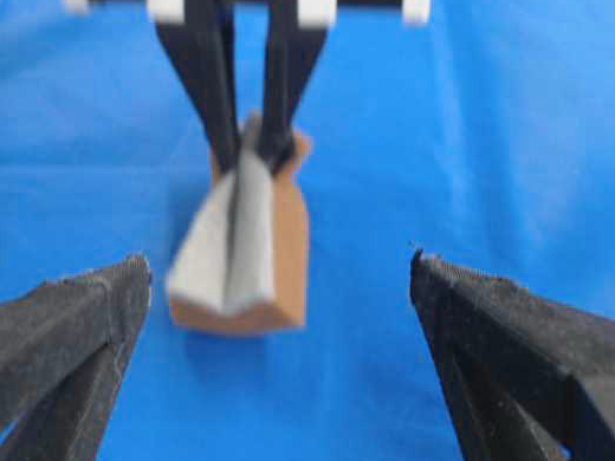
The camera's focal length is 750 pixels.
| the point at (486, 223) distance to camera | 36.8 cm |
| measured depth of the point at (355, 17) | 45.4 cm |
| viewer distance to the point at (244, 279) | 27.5 cm |
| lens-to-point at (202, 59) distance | 27.1 cm |
